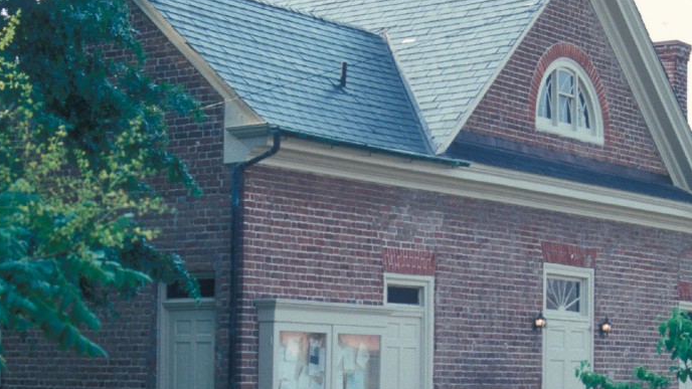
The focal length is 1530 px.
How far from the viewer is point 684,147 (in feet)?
79.0

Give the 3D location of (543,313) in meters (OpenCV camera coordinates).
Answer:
(2.67, 1.61, 21.01)

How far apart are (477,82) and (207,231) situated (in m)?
4.74

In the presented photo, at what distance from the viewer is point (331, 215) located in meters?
17.5

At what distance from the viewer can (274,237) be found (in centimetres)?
1672

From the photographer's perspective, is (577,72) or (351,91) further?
(577,72)

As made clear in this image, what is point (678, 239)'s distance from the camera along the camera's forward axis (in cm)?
2423

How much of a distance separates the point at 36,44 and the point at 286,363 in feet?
16.4

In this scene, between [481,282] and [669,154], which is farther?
[669,154]

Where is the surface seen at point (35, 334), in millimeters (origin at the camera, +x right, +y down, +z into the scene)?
(-3449, 1556, 16865)

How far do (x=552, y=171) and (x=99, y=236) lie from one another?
17059 millimetres

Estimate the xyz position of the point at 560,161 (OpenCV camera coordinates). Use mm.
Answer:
(2977, -461, 21597)

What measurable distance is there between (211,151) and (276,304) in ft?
5.95

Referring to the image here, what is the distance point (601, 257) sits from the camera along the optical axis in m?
22.3

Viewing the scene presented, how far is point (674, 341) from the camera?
12887 millimetres

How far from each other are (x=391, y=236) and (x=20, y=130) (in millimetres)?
13675

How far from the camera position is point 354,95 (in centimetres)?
1889

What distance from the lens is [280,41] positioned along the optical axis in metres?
19.2

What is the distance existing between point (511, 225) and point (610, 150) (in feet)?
10.4

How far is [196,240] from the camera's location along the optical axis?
16751 millimetres

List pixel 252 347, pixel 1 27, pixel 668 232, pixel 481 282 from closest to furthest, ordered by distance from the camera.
pixel 1 27
pixel 252 347
pixel 481 282
pixel 668 232

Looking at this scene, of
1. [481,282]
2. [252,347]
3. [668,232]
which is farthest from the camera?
[668,232]

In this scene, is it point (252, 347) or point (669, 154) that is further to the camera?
point (669, 154)
